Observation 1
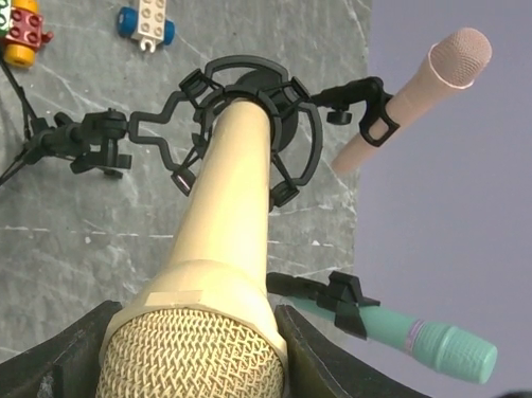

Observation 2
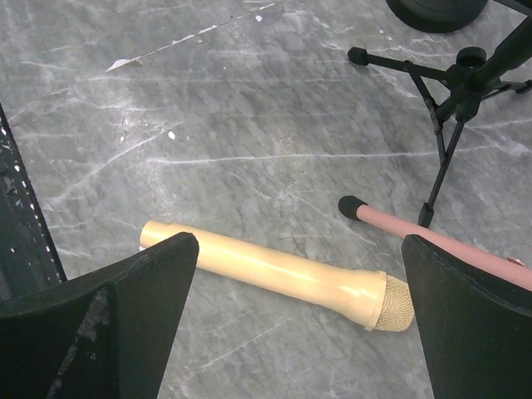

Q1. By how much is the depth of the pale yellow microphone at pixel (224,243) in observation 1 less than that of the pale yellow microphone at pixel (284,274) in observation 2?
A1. 15.9 cm

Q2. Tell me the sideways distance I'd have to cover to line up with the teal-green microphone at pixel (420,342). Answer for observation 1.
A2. 19.2 cm right

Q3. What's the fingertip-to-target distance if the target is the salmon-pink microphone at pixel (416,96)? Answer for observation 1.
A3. 39.9 cm

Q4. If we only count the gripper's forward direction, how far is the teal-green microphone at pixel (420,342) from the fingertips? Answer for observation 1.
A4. 12.5 cm

